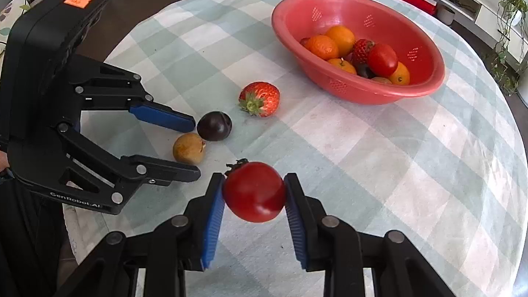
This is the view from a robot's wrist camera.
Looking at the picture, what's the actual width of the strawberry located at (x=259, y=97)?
3.5 centimetres
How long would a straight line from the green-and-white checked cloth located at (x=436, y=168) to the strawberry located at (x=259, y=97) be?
18.4 centimetres
